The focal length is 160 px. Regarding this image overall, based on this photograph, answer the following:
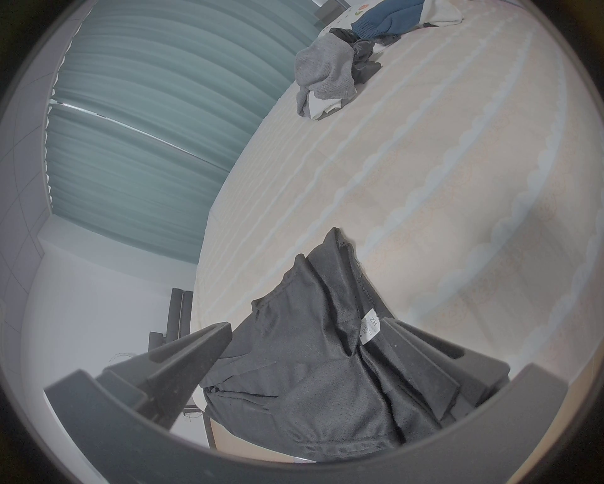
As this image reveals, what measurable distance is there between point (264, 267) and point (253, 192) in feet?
1.02

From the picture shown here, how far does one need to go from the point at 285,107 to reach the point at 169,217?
1.85 m

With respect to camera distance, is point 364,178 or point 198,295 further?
point 198,295

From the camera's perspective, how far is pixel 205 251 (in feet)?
3.15

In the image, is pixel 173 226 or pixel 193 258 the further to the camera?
pixel 193 258

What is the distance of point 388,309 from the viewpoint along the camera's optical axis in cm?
12.7

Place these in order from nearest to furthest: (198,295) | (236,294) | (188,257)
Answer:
(236,294), (198,295), (188,257)

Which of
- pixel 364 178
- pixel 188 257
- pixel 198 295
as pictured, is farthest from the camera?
pixel 188 257

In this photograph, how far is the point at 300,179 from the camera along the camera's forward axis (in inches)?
11.91

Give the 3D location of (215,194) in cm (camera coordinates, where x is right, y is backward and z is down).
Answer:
(-93.4, -159.6, -51.9)

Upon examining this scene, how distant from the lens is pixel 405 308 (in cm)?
11.6

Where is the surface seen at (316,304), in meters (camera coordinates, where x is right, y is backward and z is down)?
(0.018, -0.184, 0.072)

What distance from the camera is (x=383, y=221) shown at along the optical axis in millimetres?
155

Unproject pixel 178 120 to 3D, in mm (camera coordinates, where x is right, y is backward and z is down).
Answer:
(-1044, -962, -1030)

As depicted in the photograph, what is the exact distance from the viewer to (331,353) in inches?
5.70

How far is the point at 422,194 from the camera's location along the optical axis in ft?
0.43

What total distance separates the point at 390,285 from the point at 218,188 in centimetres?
182.0

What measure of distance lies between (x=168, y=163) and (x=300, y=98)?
1585 millimetres

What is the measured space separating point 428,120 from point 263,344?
387 mm

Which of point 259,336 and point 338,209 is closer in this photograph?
point 338,209

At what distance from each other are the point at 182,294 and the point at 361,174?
8.526 feet

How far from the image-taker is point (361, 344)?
125 millimetres

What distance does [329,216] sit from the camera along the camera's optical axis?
0.21 meters
